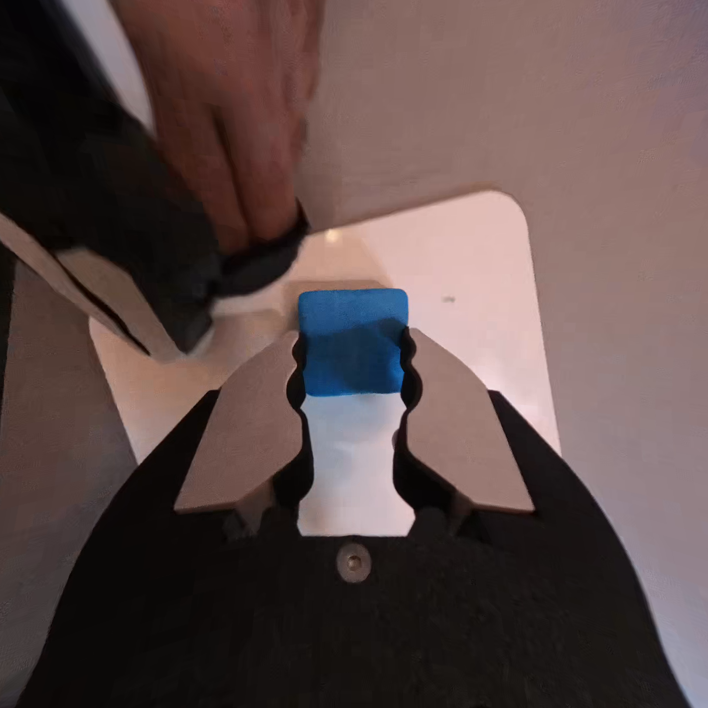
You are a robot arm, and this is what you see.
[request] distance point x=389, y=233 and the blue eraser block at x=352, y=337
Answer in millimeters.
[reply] approx 61 mm
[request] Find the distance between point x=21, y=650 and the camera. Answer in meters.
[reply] Approximately 0.170 m.
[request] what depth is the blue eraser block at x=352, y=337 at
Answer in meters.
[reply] Its depth is about 0.132 m.
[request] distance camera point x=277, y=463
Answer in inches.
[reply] I'd estimate 2.8 in.
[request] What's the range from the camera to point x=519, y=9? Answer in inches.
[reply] I'd estimate 5.6 in.
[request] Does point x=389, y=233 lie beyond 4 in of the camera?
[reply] Yes
